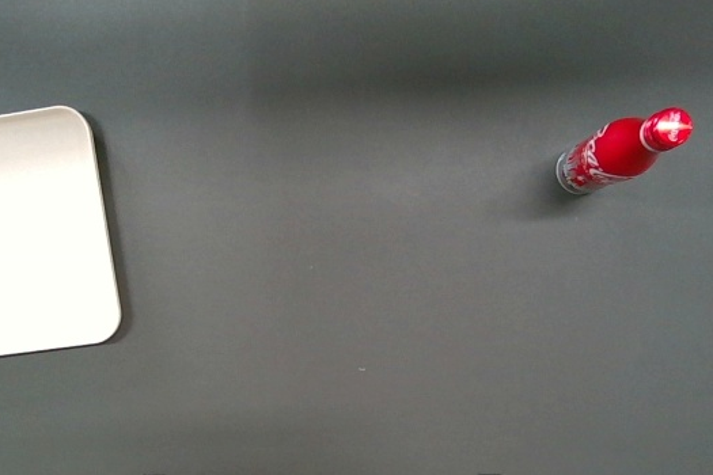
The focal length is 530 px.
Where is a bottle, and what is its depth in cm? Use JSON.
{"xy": [625, 147], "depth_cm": 41.8}
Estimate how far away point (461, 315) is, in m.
0.572
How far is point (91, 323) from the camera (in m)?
0.598
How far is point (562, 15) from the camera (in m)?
0.543
